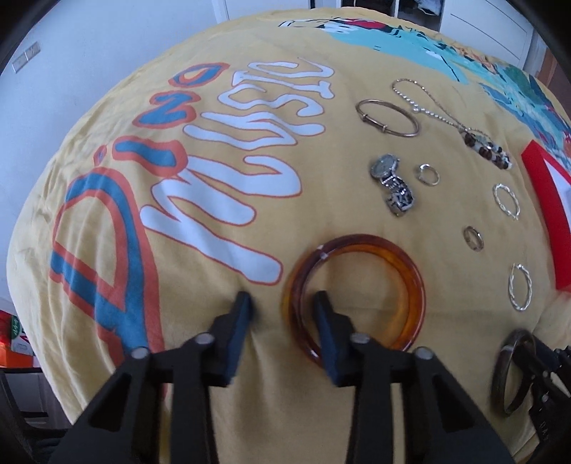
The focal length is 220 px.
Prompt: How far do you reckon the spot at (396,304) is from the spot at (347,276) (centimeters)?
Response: 3 cm

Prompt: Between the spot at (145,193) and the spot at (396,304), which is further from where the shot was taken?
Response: the spot at (145,193)

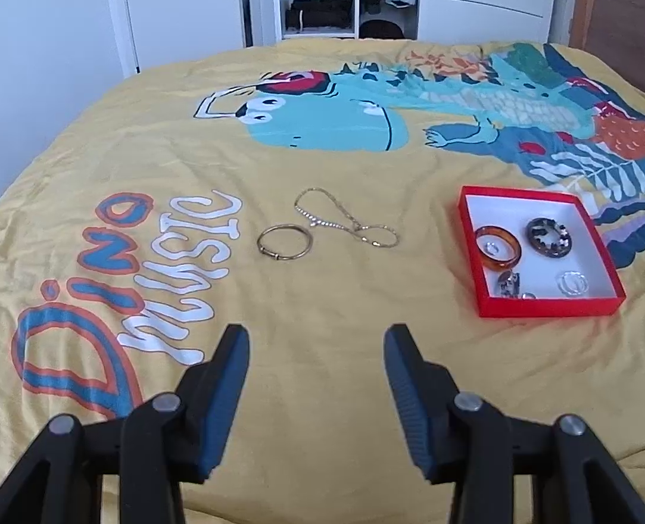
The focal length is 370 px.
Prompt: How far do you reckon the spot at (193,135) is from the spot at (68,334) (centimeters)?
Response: 48 cm

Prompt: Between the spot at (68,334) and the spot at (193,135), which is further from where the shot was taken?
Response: the spot at (193,135)

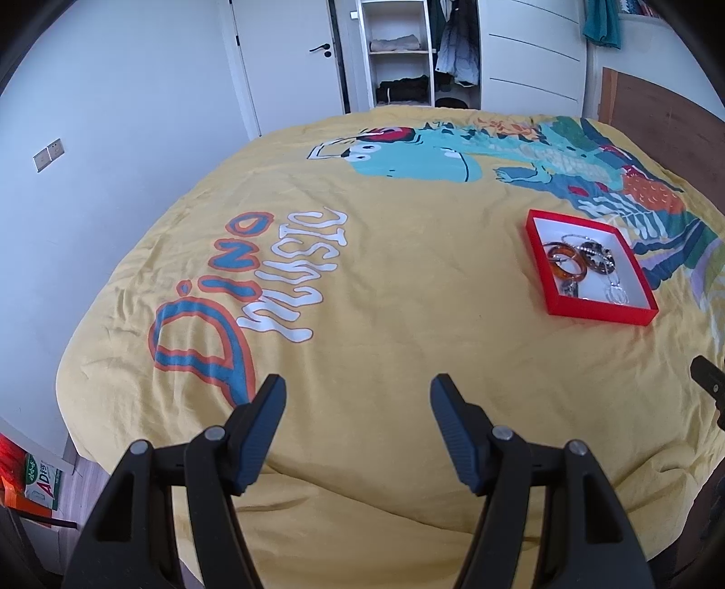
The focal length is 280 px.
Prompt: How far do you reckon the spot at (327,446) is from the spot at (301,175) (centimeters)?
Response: 61 cm

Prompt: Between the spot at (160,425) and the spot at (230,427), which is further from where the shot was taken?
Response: the spot at (160,425)

